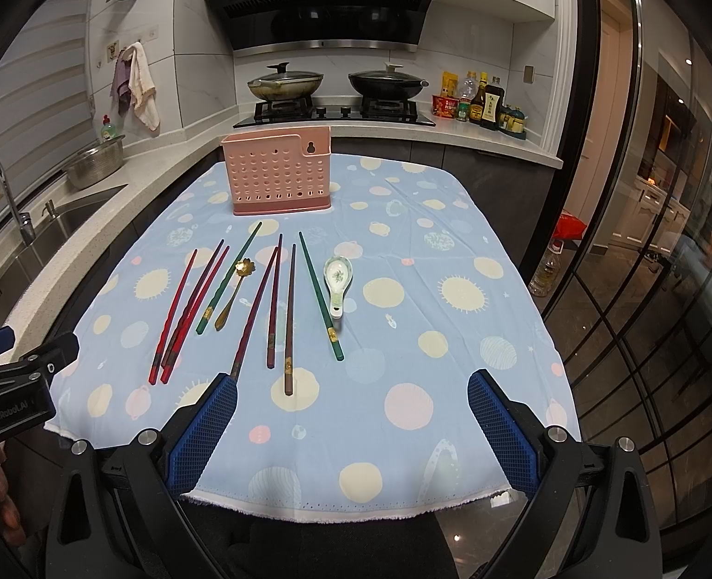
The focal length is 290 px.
Question: Locate the white ceramic spoon and estimate the distance from the camera (cm).
Answer: (x=337, y=279), 36.3 cm

Question: Find a gold spoon and give the pixel.
Answer: (x=234, y=288)

Question: Locate the pink perforated utensil holder with one point.
Answer: (x=278, y=177)

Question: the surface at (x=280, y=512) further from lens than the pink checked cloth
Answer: There isn't a pink checked cloth in this view.

Question: Estimate the distance between the camera and the surface at (x=466, y=245).
Answer: About 44.4 cm from the camera.

Question: I'm wondering how far the surface at (x=215, y=227) is from the surface at (x=575, y=192).
Answer: roughly 245.1 cm

